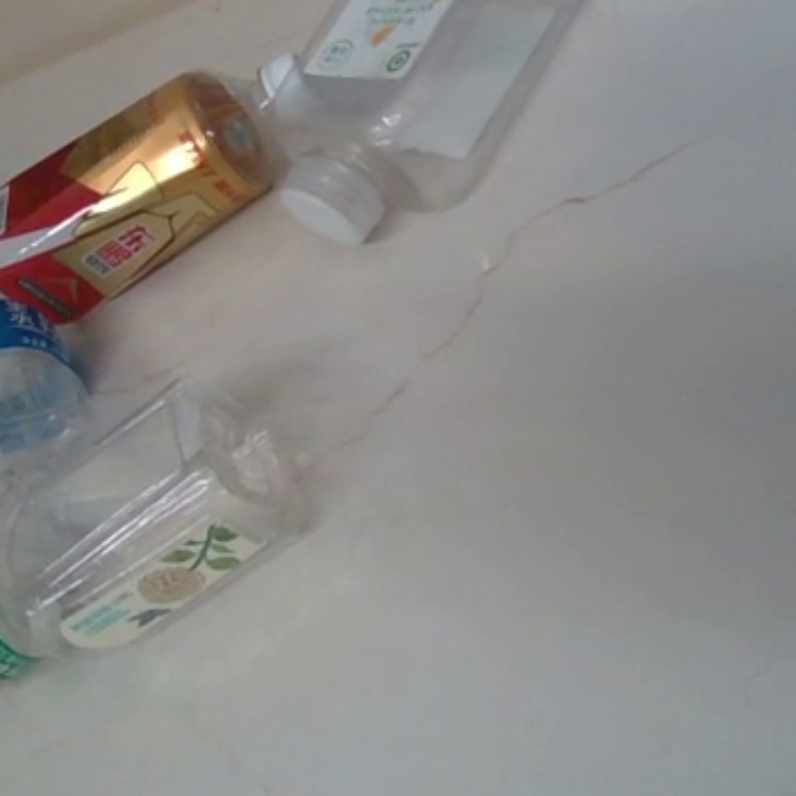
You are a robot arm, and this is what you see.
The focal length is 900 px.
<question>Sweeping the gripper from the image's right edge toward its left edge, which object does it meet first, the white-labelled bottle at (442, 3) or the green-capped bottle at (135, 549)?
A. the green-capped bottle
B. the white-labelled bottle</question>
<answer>B.</answer>
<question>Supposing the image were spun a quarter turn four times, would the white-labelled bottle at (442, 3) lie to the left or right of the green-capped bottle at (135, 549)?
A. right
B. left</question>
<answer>A.</answer>
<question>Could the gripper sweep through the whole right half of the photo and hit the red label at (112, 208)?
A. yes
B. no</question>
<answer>B.</answer>
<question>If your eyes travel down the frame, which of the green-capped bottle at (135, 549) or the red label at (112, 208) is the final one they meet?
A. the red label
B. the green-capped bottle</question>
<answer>B.</answer>
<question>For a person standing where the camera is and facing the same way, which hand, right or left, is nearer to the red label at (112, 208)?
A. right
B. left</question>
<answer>B.</answer>
